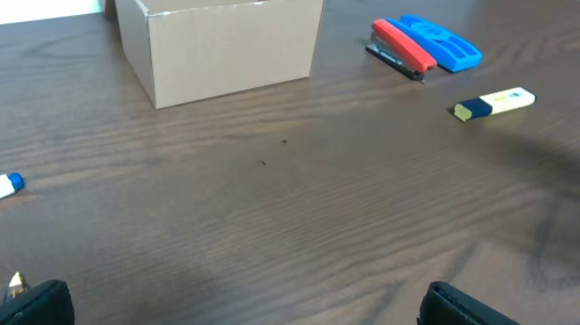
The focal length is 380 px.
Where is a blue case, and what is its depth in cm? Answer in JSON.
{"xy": [453, 51], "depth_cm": 48.9}
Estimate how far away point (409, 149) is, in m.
0.369
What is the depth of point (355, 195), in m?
0.320
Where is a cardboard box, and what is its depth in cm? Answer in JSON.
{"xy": [219, 17], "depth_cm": 34.8}
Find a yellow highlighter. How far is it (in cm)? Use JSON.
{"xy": [500, 102], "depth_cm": 41.5}
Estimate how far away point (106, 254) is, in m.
0.263
